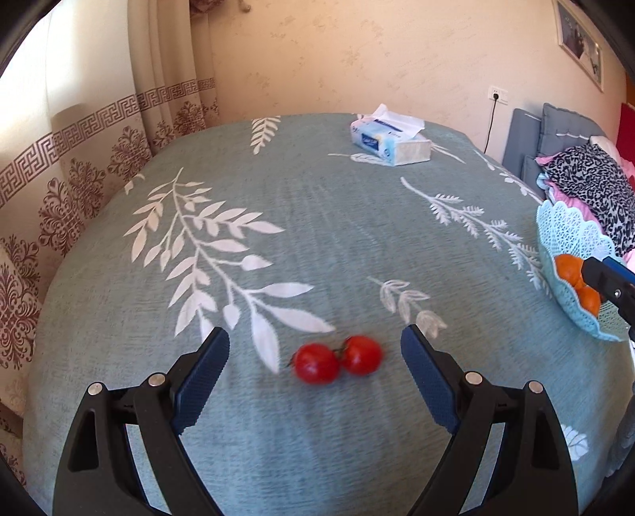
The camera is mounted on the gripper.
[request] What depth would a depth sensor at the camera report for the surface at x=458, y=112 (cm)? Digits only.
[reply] 97.5
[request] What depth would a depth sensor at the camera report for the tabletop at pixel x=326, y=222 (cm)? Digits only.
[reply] 25.8
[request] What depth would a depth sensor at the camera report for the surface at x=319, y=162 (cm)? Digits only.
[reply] 35.6
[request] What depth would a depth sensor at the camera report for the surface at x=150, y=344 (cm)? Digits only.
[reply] 15.6
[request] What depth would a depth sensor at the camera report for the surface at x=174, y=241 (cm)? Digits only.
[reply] 24.0
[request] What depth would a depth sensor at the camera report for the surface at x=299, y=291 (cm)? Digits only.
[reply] 19.7
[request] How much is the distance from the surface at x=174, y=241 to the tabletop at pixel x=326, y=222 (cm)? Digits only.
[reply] 17.0
